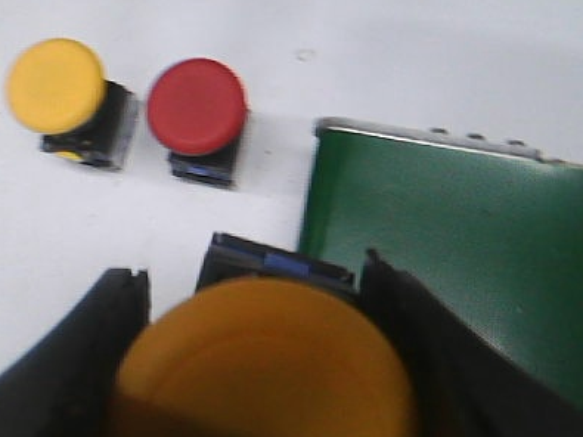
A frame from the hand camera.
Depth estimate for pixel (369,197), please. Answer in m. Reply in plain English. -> I'd estimate 0.265 m.
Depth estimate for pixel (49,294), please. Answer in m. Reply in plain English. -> I'd estimate 0.330 m.
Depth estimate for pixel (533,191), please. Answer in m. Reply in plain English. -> I'd estimate 0.263 m.
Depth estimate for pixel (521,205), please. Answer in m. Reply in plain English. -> I'd estimate 0.263 m.
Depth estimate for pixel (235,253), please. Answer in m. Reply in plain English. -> I'd estimate 0.132 m.
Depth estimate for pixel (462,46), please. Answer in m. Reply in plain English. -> I'd estimate 0.343 m.
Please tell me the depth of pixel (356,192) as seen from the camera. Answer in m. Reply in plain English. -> Its depth is about 0.265 m.
